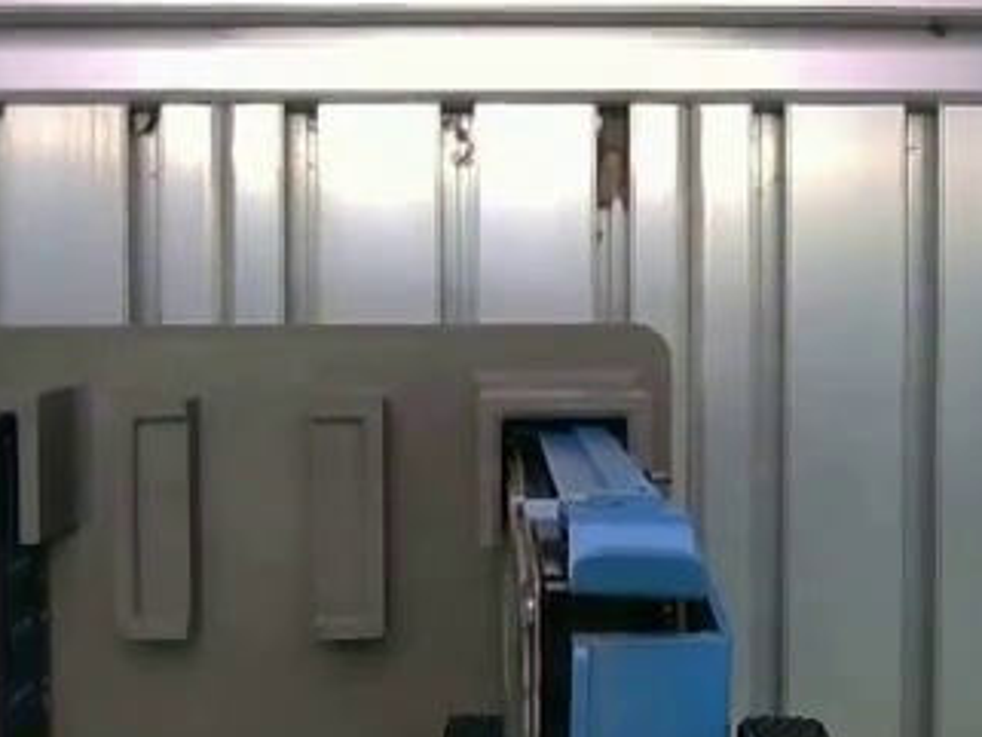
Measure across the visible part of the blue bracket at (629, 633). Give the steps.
Real size: about 2.0 cm
Endpoints: (573, 638), (726, 626)
Size in pixels = sqrt((726 - 573)^2 + (638 - 626)^2) = 153 px
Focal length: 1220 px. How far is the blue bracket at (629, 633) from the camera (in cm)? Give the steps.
Depth = focal length * real size / size in pixels = 1220 * 2.0 / 153 = 15.9 cm
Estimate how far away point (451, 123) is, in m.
0.313
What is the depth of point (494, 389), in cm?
27.9
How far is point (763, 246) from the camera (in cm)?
31.6
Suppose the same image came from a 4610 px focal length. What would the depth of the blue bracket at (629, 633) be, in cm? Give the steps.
Depth = focal length * real size / size in pixels = 4610 * 2.0 / 153 = 60.3 cm
